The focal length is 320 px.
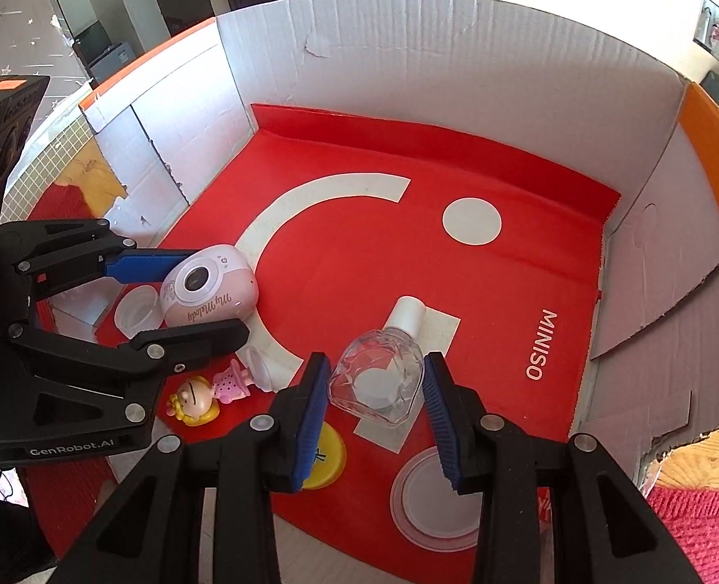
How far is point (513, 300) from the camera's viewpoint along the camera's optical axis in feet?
0.413

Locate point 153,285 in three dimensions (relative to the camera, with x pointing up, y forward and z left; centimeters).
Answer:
(0.3, 15.6, 12.0)

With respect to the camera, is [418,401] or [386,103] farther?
[386,103]

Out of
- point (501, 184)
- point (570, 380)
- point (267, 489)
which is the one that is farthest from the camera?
point (501, 184)

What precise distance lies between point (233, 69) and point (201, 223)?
11.1 centimetres

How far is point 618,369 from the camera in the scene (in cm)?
8.6

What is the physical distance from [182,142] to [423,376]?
0.198 meters

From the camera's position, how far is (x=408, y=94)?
0.148m

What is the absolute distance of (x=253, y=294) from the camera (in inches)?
5.54

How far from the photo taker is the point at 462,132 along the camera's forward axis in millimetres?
150

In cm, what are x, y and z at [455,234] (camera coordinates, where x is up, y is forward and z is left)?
(2.7, 14.5, -4.5)

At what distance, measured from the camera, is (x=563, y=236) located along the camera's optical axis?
0.133 metres

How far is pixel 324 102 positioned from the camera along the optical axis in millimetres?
175

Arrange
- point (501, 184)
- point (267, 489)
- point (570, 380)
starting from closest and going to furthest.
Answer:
1. point (267, 489)
2. point (570, 380)
3. point (501, 184)

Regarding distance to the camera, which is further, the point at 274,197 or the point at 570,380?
the point at 274,197

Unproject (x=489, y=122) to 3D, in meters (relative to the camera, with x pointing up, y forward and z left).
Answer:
(0.088, 0.139, -0.066)

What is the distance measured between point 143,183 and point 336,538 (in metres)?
0.212

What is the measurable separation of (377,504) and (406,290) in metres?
0.090

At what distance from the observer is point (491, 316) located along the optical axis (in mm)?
125

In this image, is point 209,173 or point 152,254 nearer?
point 152,254

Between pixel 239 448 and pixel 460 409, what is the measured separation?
0.059 meters

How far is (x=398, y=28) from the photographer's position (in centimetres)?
11.7

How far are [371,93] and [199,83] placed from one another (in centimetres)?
11.5
